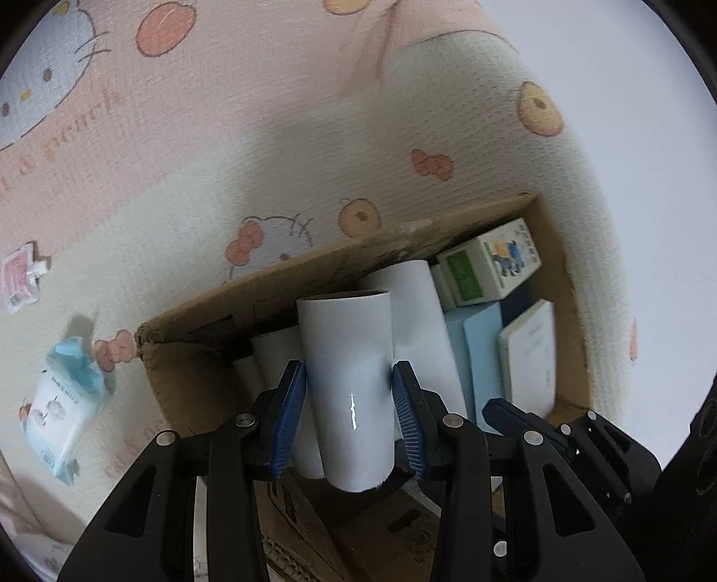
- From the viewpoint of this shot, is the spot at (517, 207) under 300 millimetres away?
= Yes
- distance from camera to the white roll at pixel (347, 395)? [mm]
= 108
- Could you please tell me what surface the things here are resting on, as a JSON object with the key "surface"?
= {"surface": "pink and white patterned fabric"}
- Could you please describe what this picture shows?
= A black gripper holds a white cylinder over an open cardboard box containing other white cylinders and small boxes, on a pink and white fabric with a cartoon cat print.
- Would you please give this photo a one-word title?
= Grasping
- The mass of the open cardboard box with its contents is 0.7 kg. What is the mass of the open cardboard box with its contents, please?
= The open cardboard box with its contents has a mass of 0.7 kg.
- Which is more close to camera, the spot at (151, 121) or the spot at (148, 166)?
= spot at (151, 121)
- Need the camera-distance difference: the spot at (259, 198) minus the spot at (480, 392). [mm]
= 89
